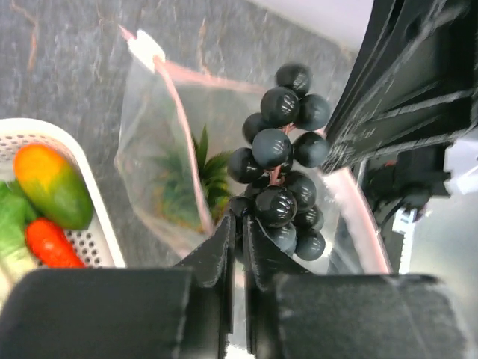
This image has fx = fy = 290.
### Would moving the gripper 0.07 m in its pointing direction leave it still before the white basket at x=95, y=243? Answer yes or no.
yes

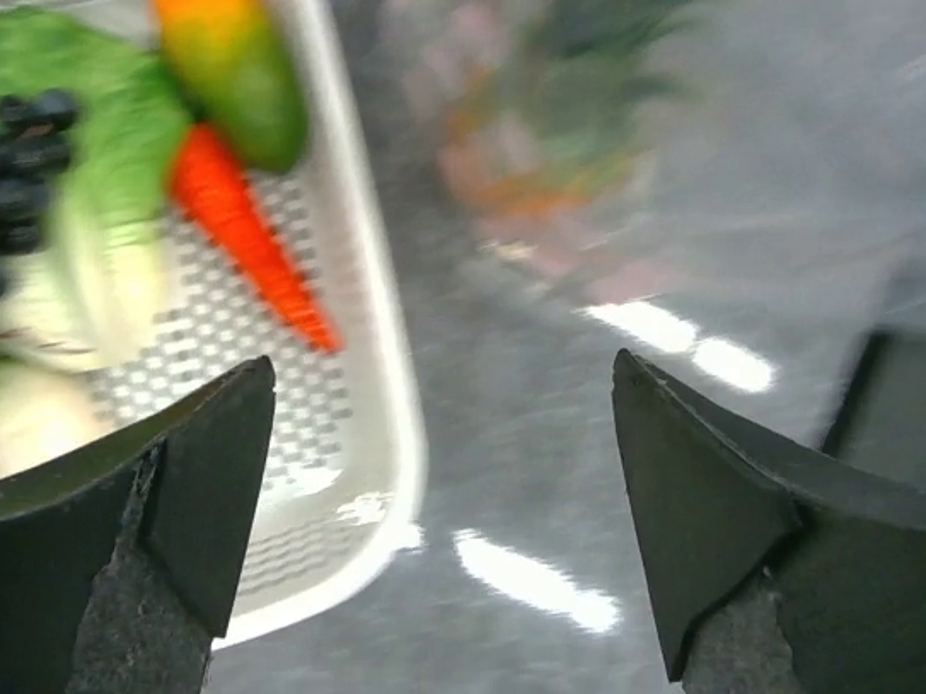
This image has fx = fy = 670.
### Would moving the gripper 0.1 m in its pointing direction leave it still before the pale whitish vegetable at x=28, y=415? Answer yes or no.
no

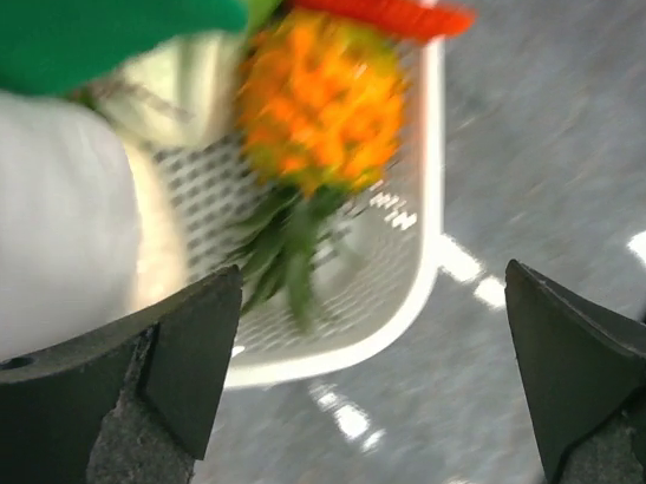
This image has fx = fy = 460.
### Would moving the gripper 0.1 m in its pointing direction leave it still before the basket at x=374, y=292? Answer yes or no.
no

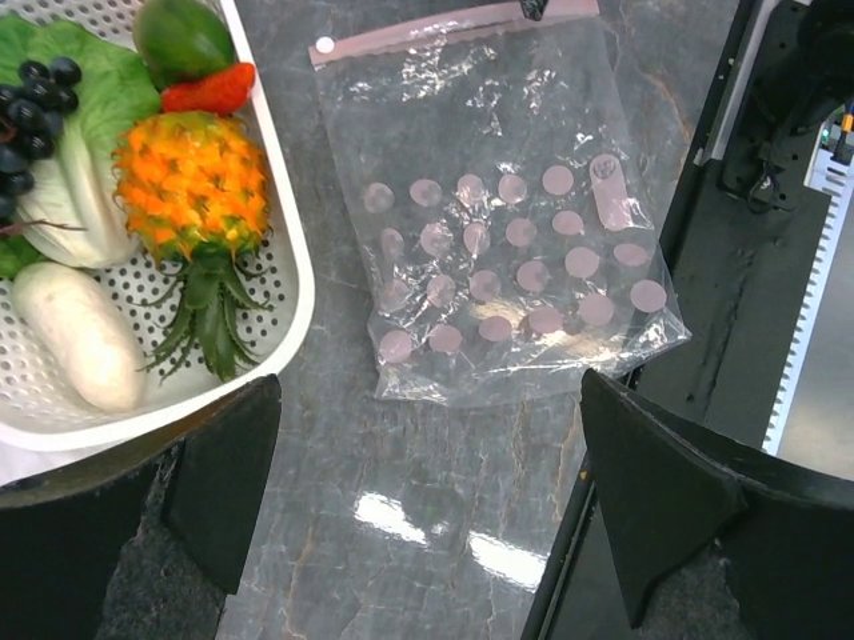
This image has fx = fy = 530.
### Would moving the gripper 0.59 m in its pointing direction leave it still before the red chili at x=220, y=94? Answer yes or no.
no

